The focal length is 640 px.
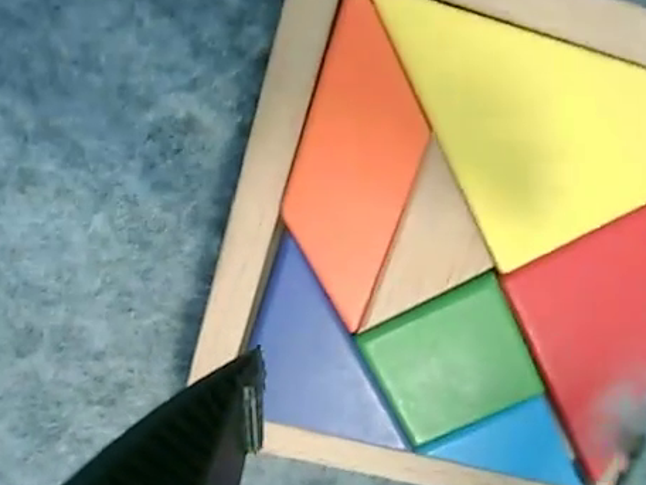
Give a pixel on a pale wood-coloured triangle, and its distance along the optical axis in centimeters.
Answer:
(437, 241), 14.6 centimeters

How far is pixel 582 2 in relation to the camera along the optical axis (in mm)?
133

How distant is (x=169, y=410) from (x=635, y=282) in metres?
0.110

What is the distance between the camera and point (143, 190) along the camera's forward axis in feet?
0.475

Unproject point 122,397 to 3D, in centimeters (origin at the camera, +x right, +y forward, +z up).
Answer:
(-5.2, 16.1, -4.0)

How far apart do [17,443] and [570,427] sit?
143 millimetres

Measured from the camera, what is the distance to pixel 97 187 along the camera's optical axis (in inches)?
5.64

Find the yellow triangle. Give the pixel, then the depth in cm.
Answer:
[536, 121], 13.9 cm

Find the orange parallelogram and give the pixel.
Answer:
(357,176)

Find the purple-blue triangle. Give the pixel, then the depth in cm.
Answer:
(313,369), 15.3 cm

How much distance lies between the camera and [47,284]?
0.149 metres

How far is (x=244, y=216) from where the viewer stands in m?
0.141

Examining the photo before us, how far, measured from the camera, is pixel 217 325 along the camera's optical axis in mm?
149

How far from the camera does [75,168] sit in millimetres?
142

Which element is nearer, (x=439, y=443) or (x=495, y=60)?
(x=495, y=60)

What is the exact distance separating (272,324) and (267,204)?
2.9 cm

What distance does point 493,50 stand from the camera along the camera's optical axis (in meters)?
0.134

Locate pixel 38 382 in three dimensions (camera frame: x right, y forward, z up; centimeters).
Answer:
(-7.2, 15.7, -3.5)

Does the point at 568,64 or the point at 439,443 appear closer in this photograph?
the point at 568,64
